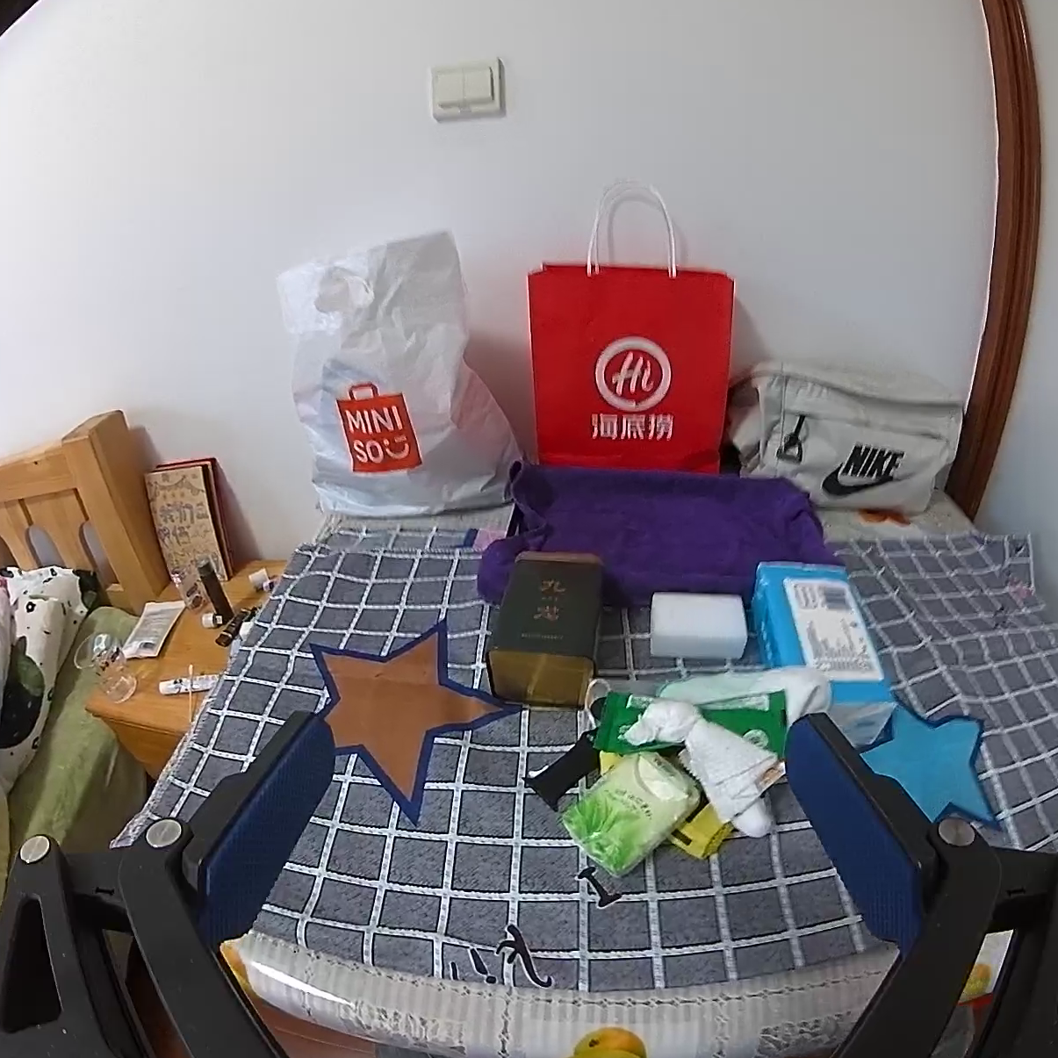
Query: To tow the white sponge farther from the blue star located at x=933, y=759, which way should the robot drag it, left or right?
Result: left
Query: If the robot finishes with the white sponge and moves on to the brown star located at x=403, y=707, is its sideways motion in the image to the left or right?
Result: left
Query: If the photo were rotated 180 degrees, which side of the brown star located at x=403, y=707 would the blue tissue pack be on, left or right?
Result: left
